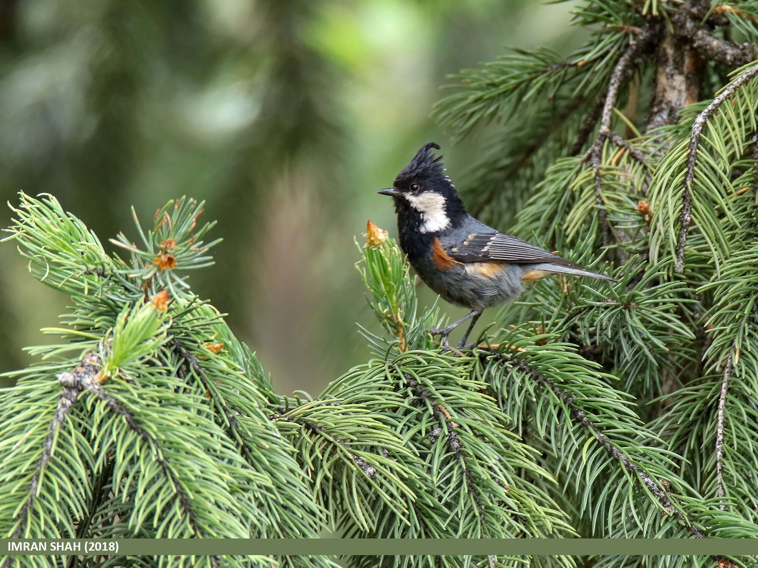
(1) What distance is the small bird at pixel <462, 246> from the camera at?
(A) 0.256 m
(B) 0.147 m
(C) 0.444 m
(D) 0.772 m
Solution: (C) 0.444 m
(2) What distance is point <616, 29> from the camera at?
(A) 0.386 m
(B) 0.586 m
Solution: (A) 0.386 m
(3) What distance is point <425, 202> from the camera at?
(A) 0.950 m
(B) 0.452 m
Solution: (B) 0.452 m
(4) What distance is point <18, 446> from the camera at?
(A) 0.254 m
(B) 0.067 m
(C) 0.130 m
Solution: (A) 0.254 m
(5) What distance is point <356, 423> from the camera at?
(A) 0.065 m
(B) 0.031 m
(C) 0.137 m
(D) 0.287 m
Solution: (D) 0.287 m
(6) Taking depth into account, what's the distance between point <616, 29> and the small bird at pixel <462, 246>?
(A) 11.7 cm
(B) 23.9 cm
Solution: (A) 11.7 cm
